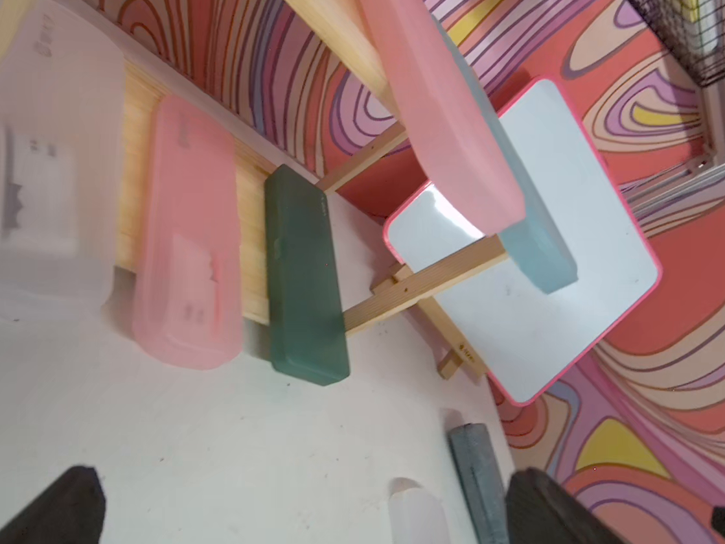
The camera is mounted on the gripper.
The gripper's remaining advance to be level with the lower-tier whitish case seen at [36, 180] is 164 millimeters.
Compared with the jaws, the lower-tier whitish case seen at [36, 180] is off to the left.
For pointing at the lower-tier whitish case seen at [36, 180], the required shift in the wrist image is up.
